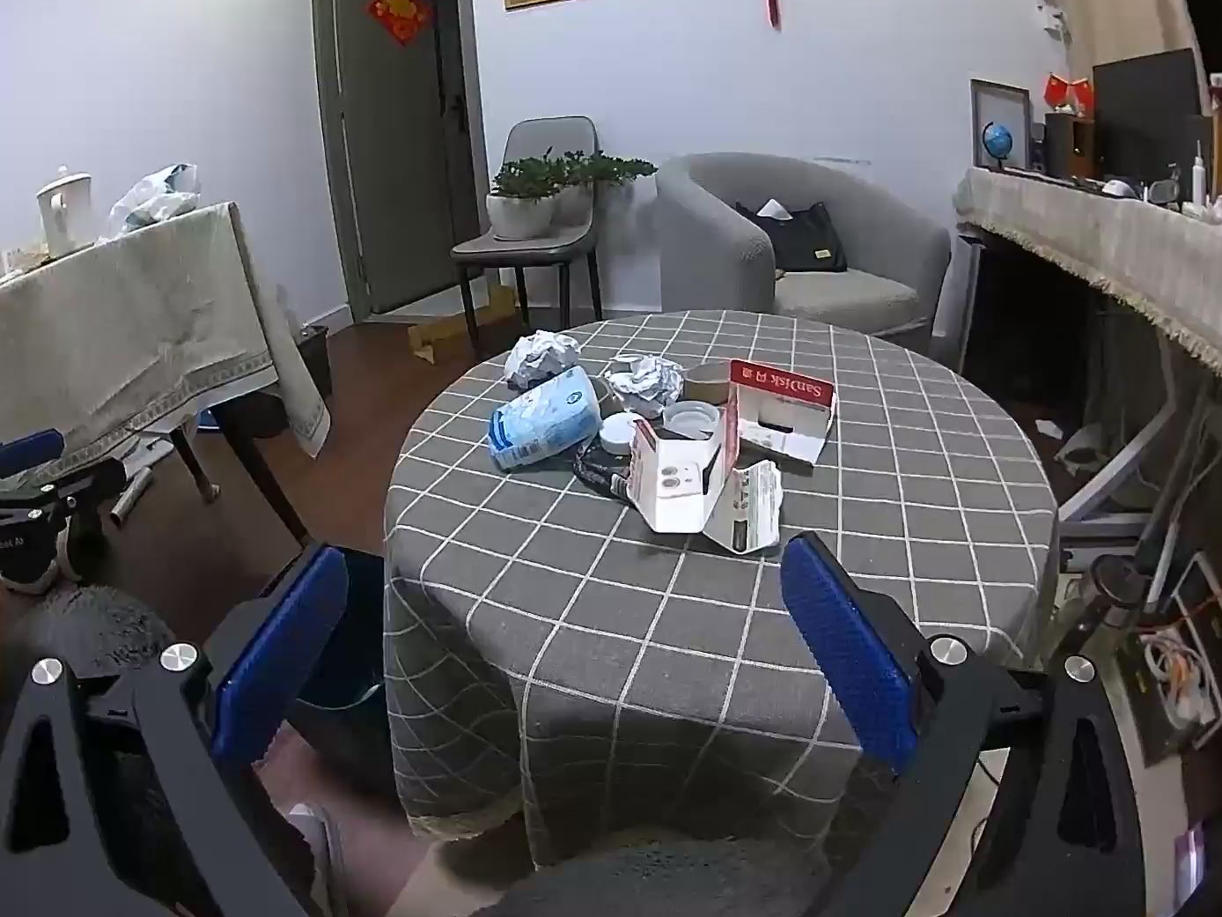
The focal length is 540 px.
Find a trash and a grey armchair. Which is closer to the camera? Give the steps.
Trash: at (541, 357), depth ≈ 44.4 cm
Grey armchair: at (717, 261), depth ≈ 108.4 cm
Depths: 44.4 < 108.4
Closer: trash
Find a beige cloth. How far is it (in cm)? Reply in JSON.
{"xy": [125, 336], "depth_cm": 53.6}
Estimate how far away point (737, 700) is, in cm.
18.0
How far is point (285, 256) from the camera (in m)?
2.129
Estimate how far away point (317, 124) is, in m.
2.140
